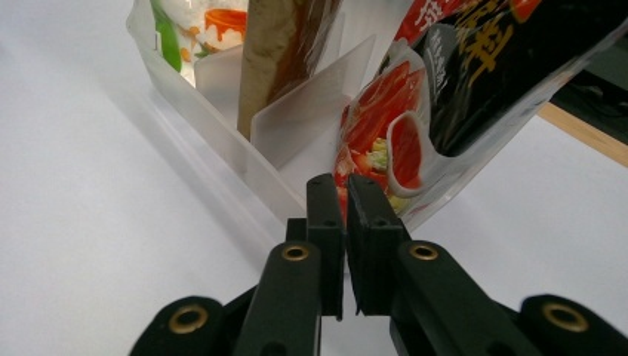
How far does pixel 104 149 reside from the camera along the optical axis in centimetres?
20.9

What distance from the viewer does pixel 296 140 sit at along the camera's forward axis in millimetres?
225

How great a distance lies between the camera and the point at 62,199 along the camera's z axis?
184mm

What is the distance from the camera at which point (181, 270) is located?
0.563 feet

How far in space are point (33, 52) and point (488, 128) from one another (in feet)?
1.064

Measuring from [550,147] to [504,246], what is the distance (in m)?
0.131

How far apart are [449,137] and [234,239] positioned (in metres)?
0.133

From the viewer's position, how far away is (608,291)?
0.207 m

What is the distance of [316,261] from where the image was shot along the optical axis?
6.7 cm

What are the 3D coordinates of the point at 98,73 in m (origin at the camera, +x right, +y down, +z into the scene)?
(-0.168, -0.081, 0.249)

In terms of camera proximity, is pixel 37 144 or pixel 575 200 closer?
pixel 37 144

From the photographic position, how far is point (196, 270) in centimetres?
17.3

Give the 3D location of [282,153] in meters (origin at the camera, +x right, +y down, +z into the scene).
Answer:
(-0.021, -0.016, 0.215)

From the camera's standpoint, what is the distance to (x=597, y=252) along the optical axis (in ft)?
0.733

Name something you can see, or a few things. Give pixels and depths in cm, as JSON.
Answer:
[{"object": "divider", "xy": [311, 111], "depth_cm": 21.8}]

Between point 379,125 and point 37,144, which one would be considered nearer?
point 379,125

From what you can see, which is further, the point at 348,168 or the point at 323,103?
the point at 323,103

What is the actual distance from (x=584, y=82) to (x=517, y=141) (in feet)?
5.752
